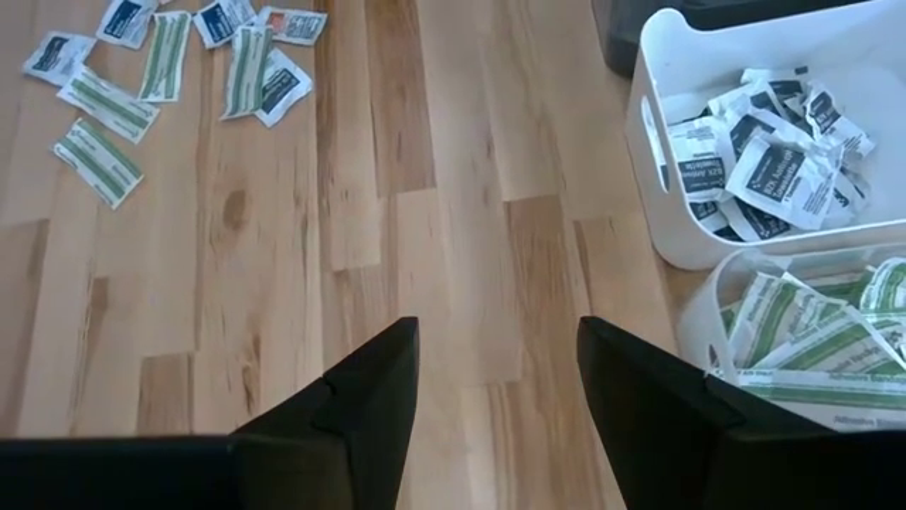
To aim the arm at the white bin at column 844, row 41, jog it 22.8 cm right and 8.0 cm up.
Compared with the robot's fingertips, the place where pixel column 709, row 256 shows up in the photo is higher.
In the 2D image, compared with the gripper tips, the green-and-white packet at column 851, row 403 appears lower.
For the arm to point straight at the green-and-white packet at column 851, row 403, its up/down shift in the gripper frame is 8.7 cm down.
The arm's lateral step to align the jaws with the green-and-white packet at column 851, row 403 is 17.6 cm right.
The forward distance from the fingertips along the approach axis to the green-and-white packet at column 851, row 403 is 8.2 cm.
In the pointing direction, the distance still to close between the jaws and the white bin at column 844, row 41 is 21.6 cm.
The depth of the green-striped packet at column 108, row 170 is 35.9 cm.
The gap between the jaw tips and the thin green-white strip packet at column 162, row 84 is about 40.5 cm.
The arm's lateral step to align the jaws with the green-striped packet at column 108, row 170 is 29.2 cm left.
